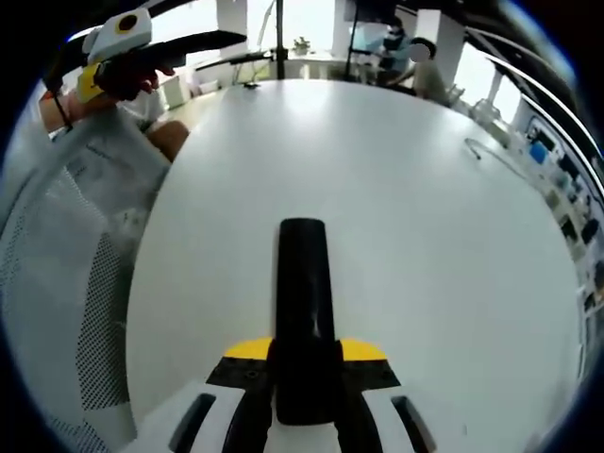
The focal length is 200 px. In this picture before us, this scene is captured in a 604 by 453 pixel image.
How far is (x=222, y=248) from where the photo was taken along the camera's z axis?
6.23 inches

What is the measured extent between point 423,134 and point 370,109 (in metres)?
0.136

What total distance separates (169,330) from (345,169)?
24.2cm

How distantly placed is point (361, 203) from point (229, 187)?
0.139 meters

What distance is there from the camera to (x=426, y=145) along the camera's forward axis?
0.289m

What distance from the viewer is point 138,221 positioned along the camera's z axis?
178 mm

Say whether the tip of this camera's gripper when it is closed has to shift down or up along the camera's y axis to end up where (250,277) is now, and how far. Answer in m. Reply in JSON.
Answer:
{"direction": "up", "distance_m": 0.028}

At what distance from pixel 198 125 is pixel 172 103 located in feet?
12.312

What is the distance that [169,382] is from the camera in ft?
0.309

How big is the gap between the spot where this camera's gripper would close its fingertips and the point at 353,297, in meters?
0.032

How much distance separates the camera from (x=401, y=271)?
153mm

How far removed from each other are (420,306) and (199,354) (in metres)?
0.172

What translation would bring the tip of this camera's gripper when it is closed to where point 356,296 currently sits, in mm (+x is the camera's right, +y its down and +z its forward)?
(28, -15, 13)

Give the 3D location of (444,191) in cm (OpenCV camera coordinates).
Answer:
(19.3, -7.0, 21.7)

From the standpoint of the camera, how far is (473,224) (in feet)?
0.620

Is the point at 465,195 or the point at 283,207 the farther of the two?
the point at 465,195

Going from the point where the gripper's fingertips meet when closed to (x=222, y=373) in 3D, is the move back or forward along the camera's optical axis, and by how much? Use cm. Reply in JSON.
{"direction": "back", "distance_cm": 6.1}

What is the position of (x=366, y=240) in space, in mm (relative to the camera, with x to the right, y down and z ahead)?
(55, -2, 168)

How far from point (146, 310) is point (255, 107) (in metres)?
0.408

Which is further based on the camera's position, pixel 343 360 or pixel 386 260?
pixel 386 260

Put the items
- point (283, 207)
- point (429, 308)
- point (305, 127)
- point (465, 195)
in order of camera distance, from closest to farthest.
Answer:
point (429, 308)
point (283, 207)
point (465, 195)
point (305, 127)

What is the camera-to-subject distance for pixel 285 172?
214 mm

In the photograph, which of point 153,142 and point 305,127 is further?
point 153,142

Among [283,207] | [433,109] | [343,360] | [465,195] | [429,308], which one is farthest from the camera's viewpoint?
[433,109]

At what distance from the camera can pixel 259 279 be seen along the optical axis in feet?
0.477

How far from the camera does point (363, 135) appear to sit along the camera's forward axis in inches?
10.99

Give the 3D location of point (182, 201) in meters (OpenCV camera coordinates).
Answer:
(-0.133, -0.045, 0.188)
